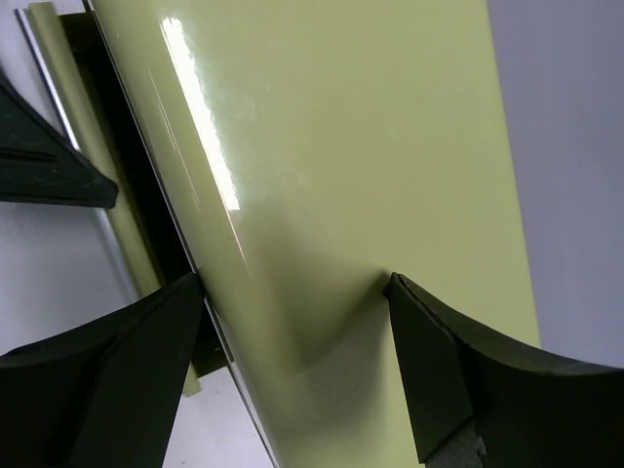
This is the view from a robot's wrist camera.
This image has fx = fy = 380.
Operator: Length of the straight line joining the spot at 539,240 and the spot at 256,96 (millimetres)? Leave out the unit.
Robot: 373
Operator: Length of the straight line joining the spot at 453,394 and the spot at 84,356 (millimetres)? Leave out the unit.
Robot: 76
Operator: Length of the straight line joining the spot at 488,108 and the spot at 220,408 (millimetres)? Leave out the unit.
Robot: 321
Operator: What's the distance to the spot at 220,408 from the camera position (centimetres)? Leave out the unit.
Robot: 34.6
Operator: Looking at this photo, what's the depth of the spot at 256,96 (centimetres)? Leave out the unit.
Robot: 11.7
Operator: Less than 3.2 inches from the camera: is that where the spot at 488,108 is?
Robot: No
